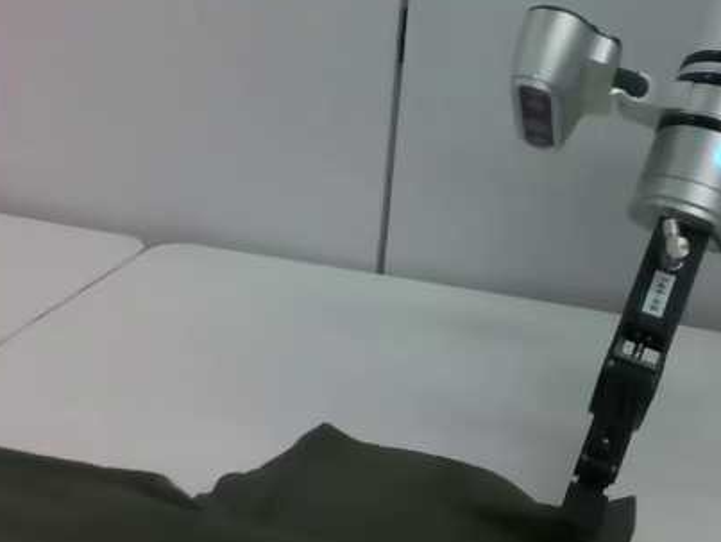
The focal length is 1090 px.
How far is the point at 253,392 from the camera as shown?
0.65 metres

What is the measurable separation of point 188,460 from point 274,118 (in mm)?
351

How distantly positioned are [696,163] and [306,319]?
1.120 feet

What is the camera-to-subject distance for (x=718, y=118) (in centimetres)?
48.5

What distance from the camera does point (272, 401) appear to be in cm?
63.7

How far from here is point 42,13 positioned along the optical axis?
0.86 meters

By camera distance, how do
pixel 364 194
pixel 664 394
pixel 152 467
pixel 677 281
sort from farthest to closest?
pixel 364 194 → pixel 664 394 → pixel 152 467 → pixel 677 281

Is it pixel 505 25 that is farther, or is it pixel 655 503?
pixel 505 25

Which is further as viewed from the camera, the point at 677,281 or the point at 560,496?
the point at 560,496

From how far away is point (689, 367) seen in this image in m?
0.73

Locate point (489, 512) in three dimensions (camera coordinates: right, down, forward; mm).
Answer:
(62, 117, 532)

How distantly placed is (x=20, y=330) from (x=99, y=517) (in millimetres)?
234

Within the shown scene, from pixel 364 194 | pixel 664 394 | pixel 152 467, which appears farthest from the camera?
pixel 364 194

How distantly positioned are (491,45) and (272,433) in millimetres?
347

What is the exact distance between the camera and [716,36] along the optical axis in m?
0.51

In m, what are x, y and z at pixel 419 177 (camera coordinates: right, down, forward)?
(0.045, -0.072, 0.833)

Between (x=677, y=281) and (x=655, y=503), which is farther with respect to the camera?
(x=655, y=503)

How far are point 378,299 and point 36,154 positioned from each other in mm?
314

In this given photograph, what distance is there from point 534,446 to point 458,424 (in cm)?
4.5

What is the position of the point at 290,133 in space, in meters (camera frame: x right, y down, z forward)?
(-0.054, -0.107, 0.845)

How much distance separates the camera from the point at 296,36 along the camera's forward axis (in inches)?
32.27

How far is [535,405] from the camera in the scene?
658mm

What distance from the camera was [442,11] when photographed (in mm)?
789
